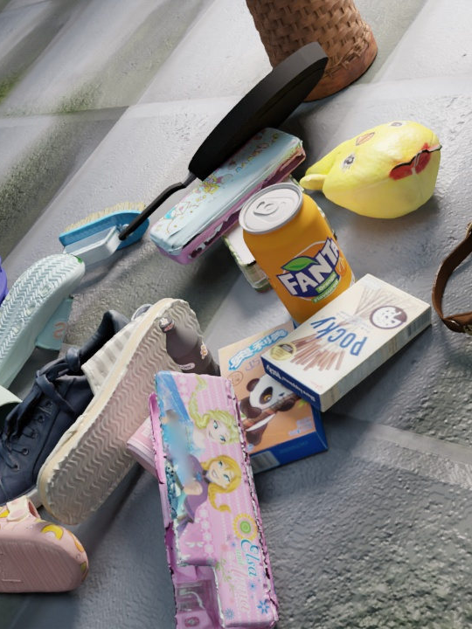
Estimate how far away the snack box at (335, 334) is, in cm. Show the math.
Opposite edges: (288, 388), (405, 291)
True size across the line of sight ~ 14.5 cm
Apparent size = sqrt((405 - 288)**2 + (388 - 291)**2) = 152 px
Focal length ~ 800 px
Distance = focal length * true size / apparent size = 800 * 14.5 / 152 = 76.3 cm
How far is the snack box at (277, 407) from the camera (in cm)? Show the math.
Opposite edges: (252, 335), (293, 461)
True size across the line of sight ~ 13.0 cm
Apparent size = sqrt((293 - 252)**2 + (461 - 335)**2) = 133 px
Distance = focal length * true size / apparent size = 800 * 13.0 / 133 = 78.2 cm
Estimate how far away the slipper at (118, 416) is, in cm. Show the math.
Opposite edges: (174, 299), (54, 519)
True size across the line of sight ~ 25.9 cm
Apparent size = sqrt((174 - 54)**2 + (519 - 299)**2) = 251 px
Distance = focal length * true size / apparent size = 800 * 25.9 / 251 = 82.5 cm
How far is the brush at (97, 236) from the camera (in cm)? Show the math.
Opposite edges: (63, 250), (144, 207)
True size across the line of sight ~ 13.0 cm
Apparent size = sqrt((144 - 63)**2 + (250 - 207)**2) = 92 px
Distance = focal length * true size / apparent size = 800 * 13.0 / 92 = 113.0 cm
